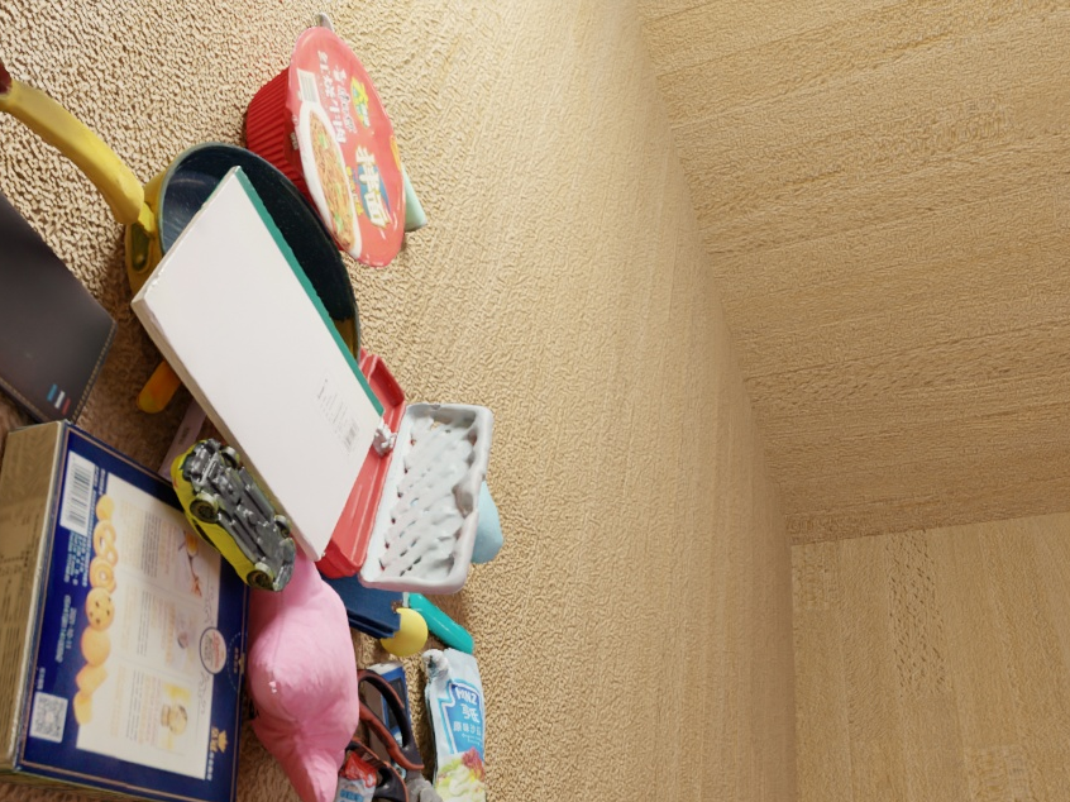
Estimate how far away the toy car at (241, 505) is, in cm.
68.4
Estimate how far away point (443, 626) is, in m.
1.048
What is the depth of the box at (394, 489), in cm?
88.5
